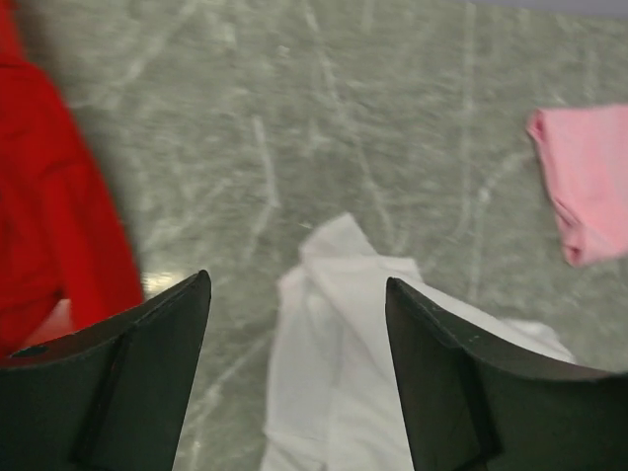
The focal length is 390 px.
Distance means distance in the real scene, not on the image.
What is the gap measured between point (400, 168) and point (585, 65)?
14.42 inches

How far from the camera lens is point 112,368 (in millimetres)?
78

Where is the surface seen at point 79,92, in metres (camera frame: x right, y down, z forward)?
(-0.224, -0.137, 0.366)

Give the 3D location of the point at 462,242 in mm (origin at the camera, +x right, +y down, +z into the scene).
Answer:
(175, 8, 455)

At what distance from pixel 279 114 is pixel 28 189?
0.795ft

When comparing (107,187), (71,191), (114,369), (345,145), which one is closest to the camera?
(114,369)

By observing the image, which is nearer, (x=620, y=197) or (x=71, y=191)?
(x=71, y=191)

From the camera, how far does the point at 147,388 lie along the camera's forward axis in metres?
0.094

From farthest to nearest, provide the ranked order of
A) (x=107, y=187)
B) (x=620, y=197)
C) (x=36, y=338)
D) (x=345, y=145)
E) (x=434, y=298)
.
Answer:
1. (x=620, y=197)
2. (x=345, y=145)
3. (x=434, y=298)
4. (x=107, y=187)
5. (x=36, y=338)

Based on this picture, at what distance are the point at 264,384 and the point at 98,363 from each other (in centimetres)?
31.5

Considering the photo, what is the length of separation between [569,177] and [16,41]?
59.0cm

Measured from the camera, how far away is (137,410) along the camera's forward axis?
0.089 meters

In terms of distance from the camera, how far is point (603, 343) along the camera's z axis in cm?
48.7

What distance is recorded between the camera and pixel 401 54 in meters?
0.478

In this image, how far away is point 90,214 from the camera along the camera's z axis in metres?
0.292

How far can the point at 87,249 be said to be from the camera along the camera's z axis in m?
0.278

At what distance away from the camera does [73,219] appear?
0.905ft

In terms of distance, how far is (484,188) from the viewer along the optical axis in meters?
0.477

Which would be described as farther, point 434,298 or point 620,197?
point 620,197

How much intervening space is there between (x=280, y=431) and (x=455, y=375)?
1.083 feet

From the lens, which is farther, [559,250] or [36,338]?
[559,250]

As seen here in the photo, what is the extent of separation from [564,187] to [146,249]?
1.629ft

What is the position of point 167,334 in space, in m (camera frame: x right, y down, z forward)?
(-0.041, 0.027, 0.106)
